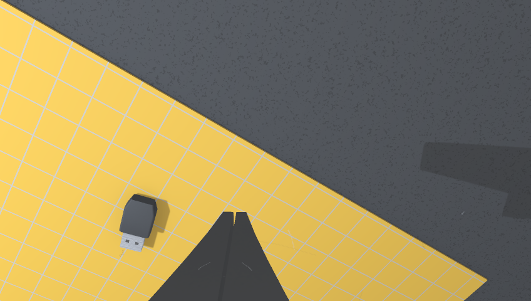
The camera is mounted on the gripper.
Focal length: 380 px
(1) Fingertips to the spot at pixel (x=42, y=22), what's the distance? A rough figure will do. Answer in a sentence.
Solution: The gap is 13 cm.
(2) For alignment with the USB stick, is a left correction of the hand required?
Solution: Yes
(3) right shift needed to reach the spot at pixel (x=288, y=98)?
Solution: Yes
